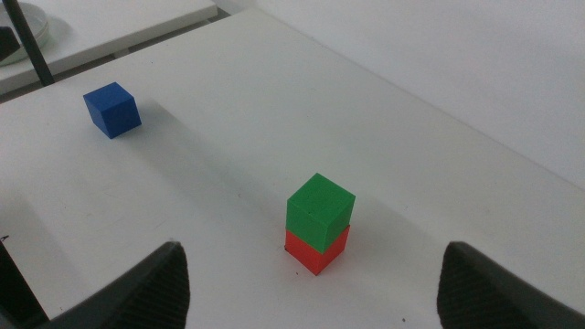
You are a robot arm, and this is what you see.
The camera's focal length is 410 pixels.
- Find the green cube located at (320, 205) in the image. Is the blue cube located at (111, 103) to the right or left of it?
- Left.
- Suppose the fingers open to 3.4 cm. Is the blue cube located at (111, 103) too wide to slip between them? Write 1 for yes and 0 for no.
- 1
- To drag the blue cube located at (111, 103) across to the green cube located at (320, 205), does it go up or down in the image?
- Down.
